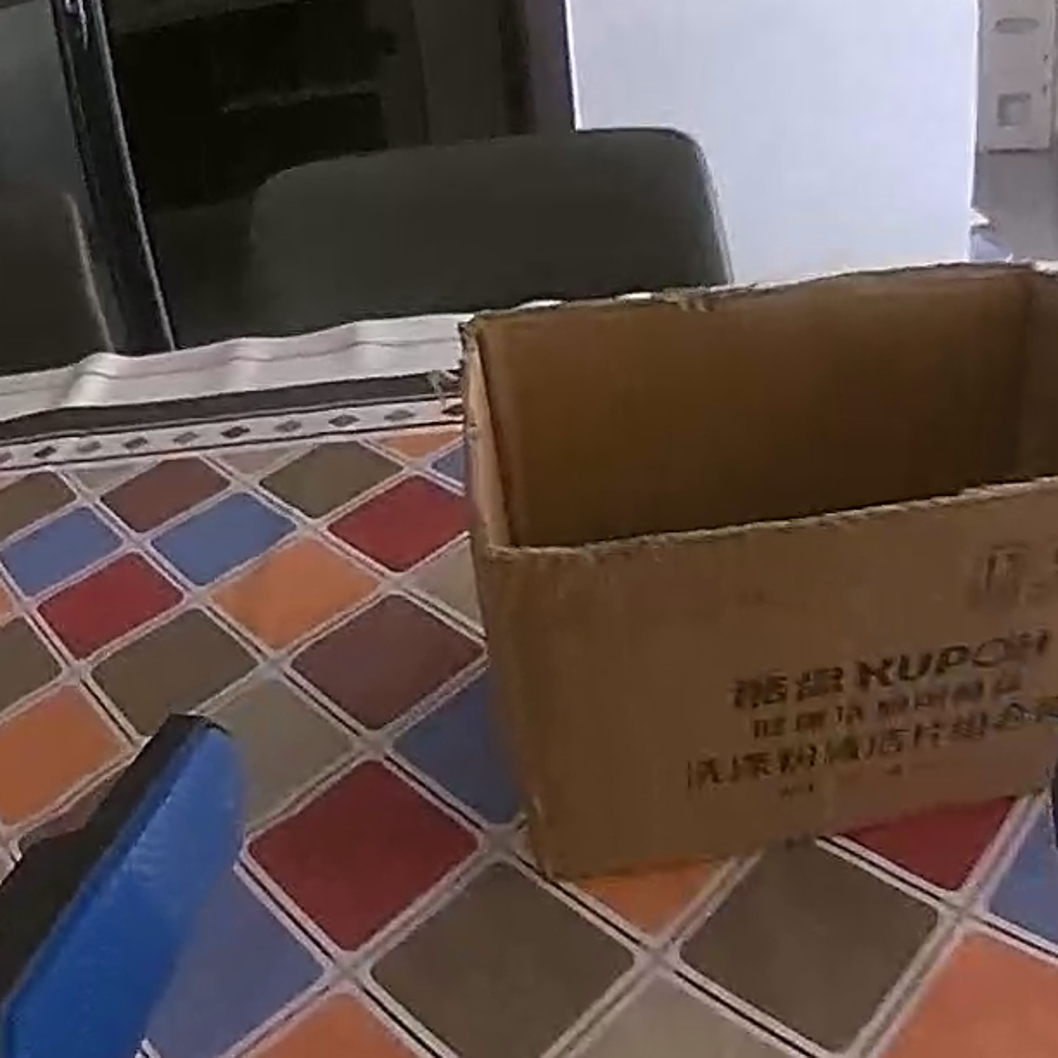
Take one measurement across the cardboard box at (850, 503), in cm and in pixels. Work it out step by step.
Actual size ≈ 20.1 cm
Opposite edges: (826, 281), (886, 817)
Size in pixels = √((886 - 826)² + (817 - 281)²) = 539 px
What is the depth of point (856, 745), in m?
0.328
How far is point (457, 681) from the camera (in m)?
0.443
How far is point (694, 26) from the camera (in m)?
1.404
